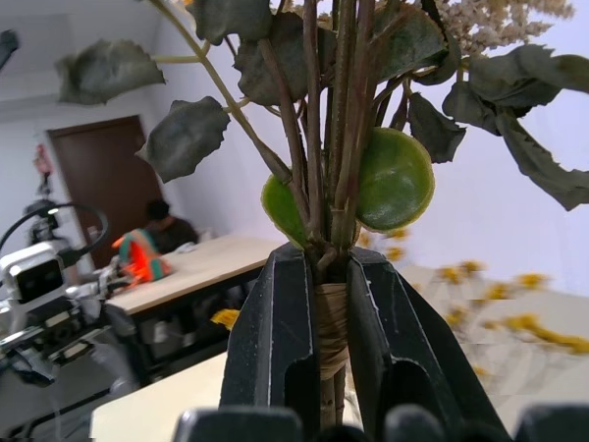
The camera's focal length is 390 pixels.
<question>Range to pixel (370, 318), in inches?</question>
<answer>2.7 in</answer>
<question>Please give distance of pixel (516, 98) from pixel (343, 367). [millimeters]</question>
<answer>84 mm</answer>
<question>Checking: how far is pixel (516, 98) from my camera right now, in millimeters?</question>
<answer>102 mm</answer>
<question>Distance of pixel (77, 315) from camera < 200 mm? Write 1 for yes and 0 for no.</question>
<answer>0</answer>
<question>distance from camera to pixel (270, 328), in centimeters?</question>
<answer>6.5 cm</answer>
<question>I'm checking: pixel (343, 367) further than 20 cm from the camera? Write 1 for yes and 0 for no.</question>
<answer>0</answer>
